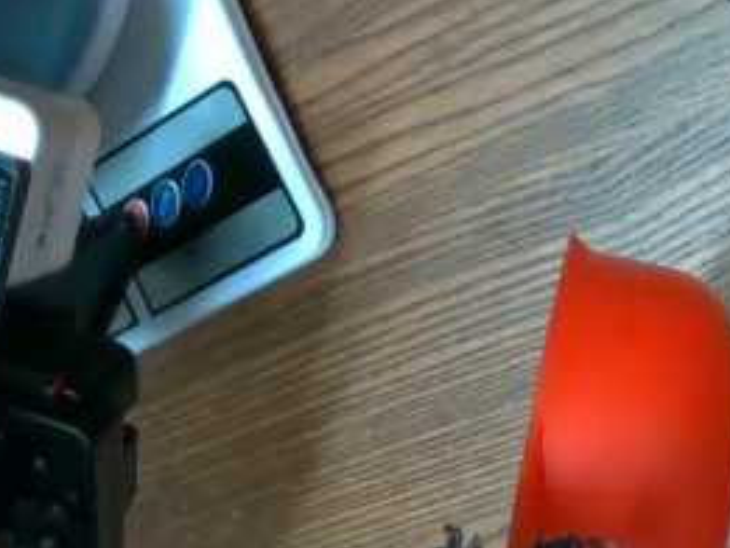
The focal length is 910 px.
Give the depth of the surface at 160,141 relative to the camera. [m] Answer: 0.318 meters.
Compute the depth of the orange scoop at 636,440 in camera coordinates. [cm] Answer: 11.9 centimeters.
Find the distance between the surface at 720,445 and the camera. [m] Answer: 0.123 meters.
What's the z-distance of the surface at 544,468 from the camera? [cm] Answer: 11.8 centimeters.
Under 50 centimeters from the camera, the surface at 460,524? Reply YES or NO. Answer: YES.
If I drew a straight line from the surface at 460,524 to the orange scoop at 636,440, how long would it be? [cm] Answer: 18.7 centimeters.
